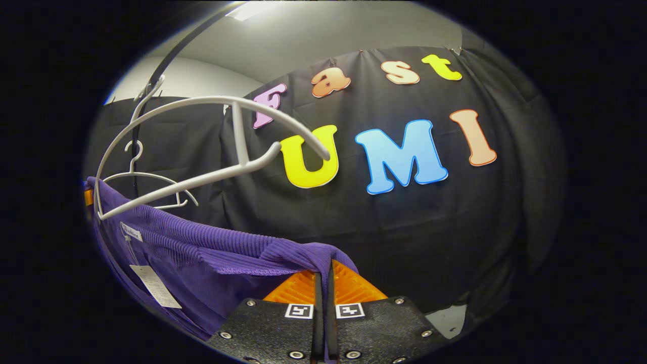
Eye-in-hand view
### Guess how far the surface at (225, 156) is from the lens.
The surface at (225, 156) sits about 91.7 cm away.

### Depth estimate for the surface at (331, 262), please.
It's 13.3 cm away.

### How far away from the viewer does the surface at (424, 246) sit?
Maybe 48.9 cm.

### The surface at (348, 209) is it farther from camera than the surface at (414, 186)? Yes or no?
Yes

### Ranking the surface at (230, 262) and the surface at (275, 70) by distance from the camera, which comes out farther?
That's the surface at (275, 70).

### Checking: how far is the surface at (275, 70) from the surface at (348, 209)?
My estimate is 253.8 cm.

